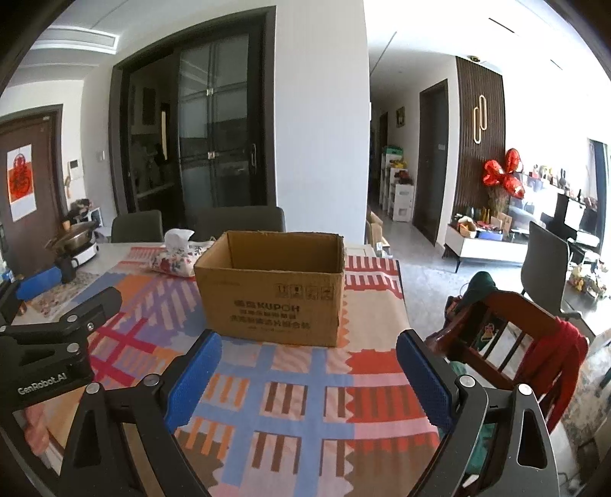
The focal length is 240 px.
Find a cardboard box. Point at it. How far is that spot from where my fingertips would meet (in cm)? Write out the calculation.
Where the fingertips would meet: pixel (310, 328), depth ≈ 12.9 cm
Cardboard box: pixel (266, 287), depth ≈ 33.2 cm
Forward = object depth - fingertip depth = 33.2 - 12.9 = 20.3 cm
Right of the fingertips ≈ -6.2 cm
Down from the fingertips ≈ -0.2 cm
Straight-line distance = √(forward² + right² + down²) = √(20.3² + (-6.2)² + (-0.2)²) = 21.2 cm
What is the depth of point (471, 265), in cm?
211.7
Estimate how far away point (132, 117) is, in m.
1.667
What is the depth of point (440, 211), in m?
2.526
